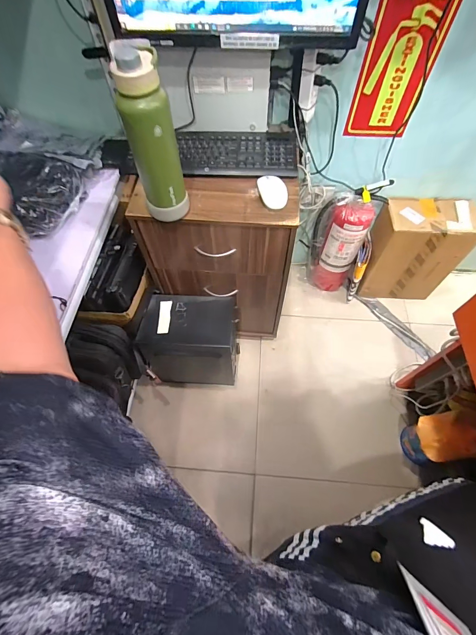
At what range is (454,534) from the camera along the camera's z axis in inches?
18.25

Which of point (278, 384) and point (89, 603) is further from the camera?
point (278, 384)

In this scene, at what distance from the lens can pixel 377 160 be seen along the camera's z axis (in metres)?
0.972

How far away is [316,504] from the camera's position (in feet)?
3.268

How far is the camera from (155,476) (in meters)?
0.247

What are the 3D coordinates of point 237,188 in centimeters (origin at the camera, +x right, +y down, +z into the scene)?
(-0.1, -31.5, 75.6)

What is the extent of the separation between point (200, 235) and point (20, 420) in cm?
62.7

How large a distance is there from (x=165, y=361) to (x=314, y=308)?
2.236 feet

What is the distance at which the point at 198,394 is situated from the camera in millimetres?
1167

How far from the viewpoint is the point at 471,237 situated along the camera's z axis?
1.009 metres

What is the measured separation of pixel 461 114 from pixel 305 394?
0.966 meters

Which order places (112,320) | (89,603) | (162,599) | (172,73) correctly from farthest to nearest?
(112,320) → (172,73) → (162,599) → (89,603)

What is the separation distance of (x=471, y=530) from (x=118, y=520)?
0.546 metres

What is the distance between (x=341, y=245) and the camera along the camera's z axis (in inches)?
44.01

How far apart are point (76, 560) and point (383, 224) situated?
3.990 feet

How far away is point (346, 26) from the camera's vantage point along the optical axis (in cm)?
58.8

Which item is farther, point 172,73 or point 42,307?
point 172,73

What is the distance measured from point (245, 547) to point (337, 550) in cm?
57.8

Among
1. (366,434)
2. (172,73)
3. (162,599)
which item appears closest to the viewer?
(162,599)

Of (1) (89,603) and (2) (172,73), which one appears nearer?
(1) (89,603)

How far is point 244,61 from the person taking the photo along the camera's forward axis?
0.703 metres

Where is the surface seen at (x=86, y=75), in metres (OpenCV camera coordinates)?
(-0.411, -0.655, 0.839)

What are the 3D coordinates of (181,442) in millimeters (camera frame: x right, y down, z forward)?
(-193, 430, 1063)
